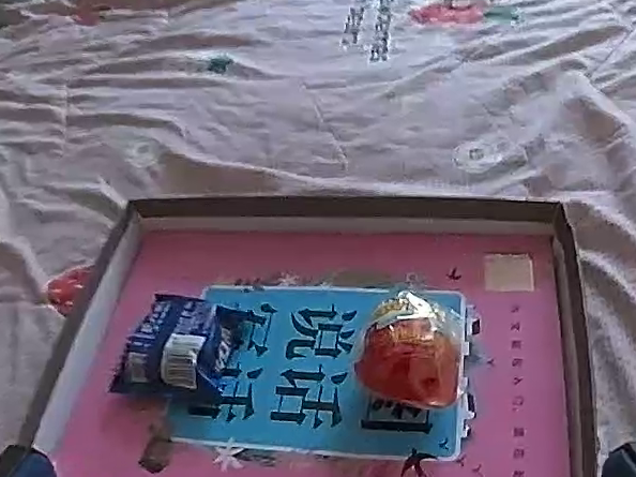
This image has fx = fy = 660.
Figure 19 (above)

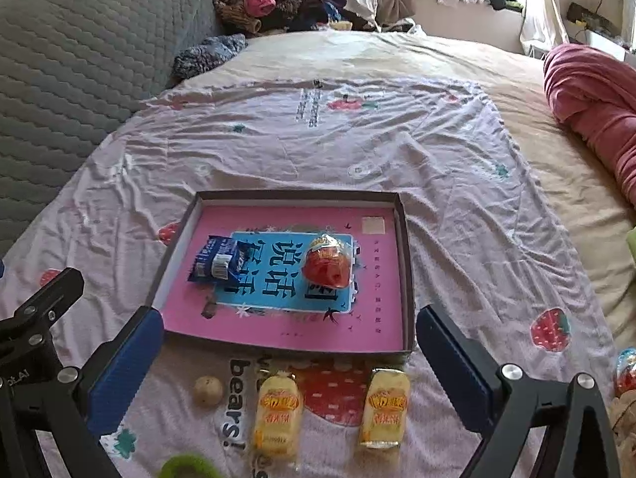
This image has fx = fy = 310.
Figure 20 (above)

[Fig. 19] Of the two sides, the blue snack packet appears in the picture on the left.
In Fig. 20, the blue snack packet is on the left.
